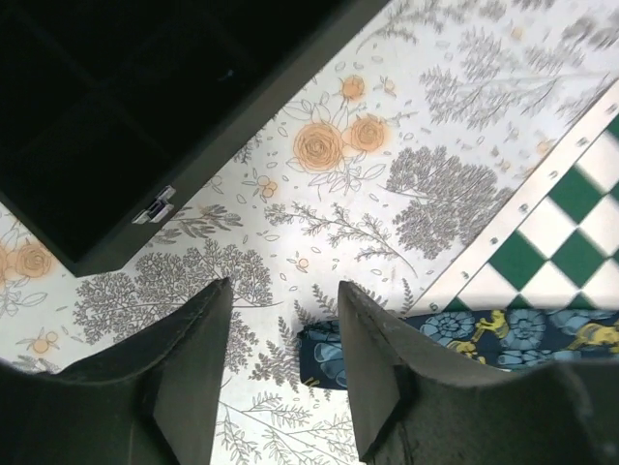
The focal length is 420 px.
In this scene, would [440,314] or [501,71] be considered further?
[501,71]

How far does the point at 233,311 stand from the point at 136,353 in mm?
249

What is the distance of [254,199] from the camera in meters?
0.33

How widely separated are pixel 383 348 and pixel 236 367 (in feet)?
0.86

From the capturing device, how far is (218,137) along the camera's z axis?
9.95 inches

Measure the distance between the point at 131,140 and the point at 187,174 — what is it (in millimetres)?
48

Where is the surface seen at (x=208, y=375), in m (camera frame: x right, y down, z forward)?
(-0.028, 0.039, 0.112)

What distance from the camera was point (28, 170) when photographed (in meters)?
0.26

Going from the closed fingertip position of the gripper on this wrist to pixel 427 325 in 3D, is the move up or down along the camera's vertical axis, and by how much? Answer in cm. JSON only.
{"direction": "down", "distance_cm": 5.1}

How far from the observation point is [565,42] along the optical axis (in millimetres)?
355

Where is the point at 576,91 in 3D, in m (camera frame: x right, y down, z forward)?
(0.222, -0.117, 0.355)

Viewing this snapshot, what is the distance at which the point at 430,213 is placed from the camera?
0.34 metres

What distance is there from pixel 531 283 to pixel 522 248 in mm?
29

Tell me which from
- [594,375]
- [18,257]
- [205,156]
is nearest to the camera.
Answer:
[594,375]

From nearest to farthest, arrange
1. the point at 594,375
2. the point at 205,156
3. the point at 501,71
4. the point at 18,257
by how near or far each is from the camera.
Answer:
the point at 594,375 → the point at 205,156 → the point at 18,257 → the point at 501,71

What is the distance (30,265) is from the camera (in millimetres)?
310

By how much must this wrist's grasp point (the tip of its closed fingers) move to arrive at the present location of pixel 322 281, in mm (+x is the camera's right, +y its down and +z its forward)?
(20, 18, 182)

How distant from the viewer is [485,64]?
1.143 feet

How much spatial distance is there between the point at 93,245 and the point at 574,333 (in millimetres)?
360

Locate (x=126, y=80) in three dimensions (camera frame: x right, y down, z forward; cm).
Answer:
(-12.1, -10.0, 26.8)

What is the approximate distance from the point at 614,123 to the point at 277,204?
289 millimetres

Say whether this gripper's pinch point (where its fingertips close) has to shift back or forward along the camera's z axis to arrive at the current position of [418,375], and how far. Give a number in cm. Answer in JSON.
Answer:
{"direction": "back", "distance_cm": 8.2}

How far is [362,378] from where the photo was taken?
4.21 inches

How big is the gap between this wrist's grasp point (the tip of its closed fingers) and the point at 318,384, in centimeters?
17.0

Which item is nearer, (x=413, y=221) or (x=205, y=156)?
(x=205, y=156)

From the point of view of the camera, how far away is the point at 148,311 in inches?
12.50

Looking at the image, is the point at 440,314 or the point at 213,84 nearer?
the point at 213,84
